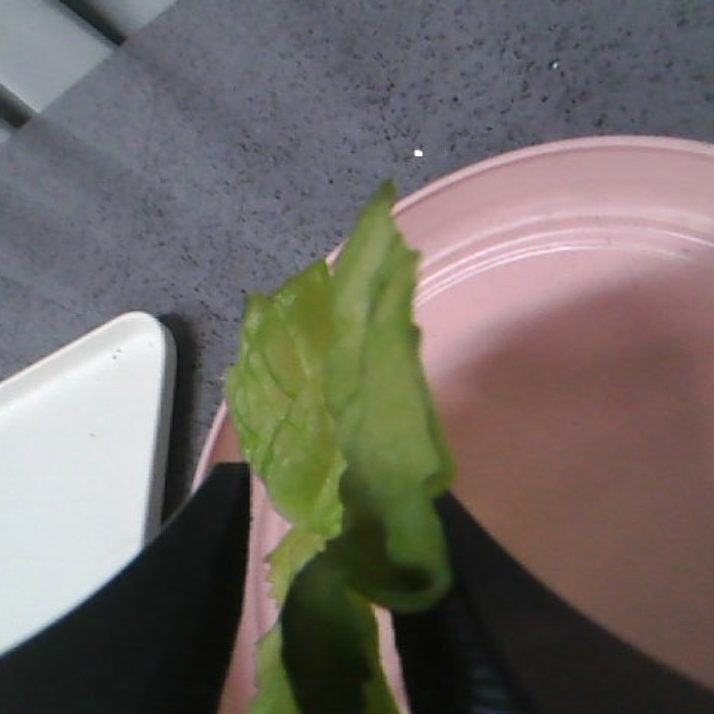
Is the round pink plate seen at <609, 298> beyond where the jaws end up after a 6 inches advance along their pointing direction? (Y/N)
N.
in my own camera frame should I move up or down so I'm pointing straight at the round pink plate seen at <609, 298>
Up.
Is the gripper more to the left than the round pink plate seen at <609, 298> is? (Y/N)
Y.
